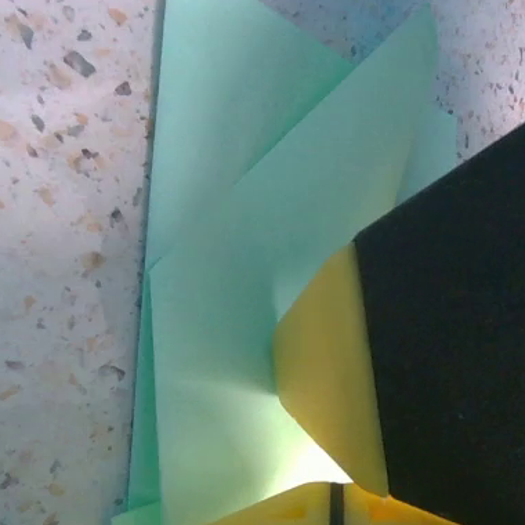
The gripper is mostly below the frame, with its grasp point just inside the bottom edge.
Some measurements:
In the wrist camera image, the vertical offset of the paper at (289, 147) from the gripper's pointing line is 2 in up.
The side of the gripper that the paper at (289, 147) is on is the left.
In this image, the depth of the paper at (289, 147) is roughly 5 in.
